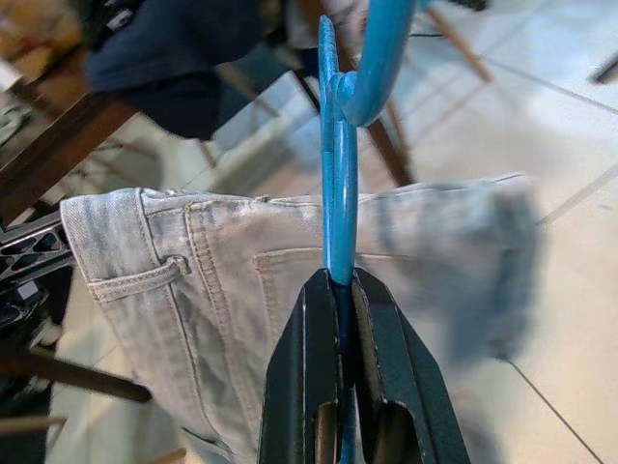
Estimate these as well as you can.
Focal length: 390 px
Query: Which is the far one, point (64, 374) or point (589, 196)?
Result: Point (64, 374).
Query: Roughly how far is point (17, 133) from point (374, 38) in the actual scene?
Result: 919 mm.
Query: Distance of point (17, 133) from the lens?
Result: 759 mm.
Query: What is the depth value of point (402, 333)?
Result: 76 mm.
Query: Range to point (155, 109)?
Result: 672 mm.
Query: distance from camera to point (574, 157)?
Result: 866 mm.
